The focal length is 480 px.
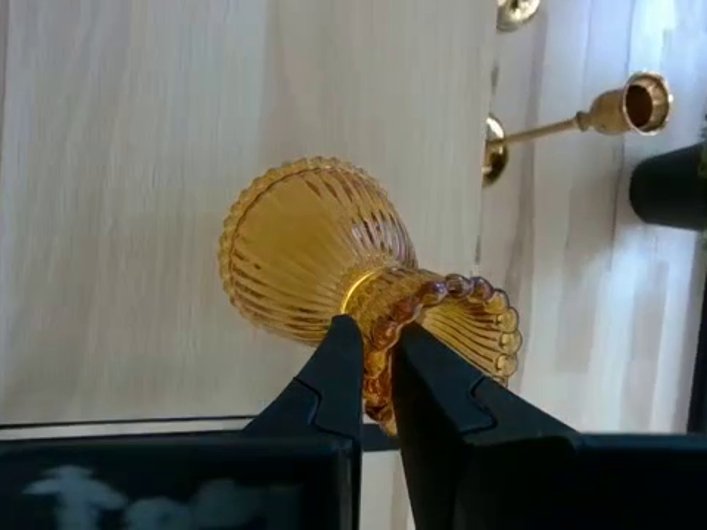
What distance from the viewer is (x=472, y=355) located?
0.121 m

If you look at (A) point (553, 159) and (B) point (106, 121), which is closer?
(B) point (106, 121)

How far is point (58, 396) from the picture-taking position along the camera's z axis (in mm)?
175

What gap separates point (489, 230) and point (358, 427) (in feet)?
1.201

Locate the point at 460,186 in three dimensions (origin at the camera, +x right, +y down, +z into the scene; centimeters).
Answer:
(5.0, -3.7, 22.5)

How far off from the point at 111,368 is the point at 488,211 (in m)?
0.316

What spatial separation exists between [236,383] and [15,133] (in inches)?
4.87

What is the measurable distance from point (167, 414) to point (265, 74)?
0.142 meters

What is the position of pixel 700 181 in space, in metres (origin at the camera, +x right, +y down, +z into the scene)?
(0.271, -0.065, 0.379)

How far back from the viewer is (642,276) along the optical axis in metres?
0.467

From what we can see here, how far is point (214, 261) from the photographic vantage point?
0.623 ft

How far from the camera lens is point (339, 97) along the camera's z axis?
0.664 ft

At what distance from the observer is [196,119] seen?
18.4 centimetres

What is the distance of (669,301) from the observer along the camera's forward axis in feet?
1.579

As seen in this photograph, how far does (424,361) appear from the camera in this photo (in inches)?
3.26

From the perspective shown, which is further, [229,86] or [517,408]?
[229,86]

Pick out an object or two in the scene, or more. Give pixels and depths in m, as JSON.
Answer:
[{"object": "amber cup", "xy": [340, 287], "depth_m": 0.132}]

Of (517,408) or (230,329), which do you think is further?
(230,329)
